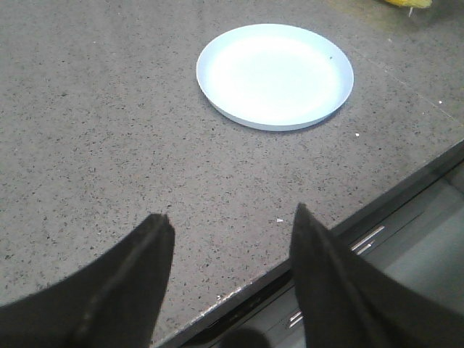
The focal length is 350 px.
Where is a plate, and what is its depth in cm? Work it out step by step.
Pixel: (278, 77)
Edges: (196, 77), (353, 77)
Apparent span = 353 - 196 = 157 px
True span: about 18.2 cm
Depth = focal length * true span / apparent span = 350 * 18.2 / 157 = 40.6 cm
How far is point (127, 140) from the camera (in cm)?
37.8
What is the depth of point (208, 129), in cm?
38.8
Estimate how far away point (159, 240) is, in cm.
10.6
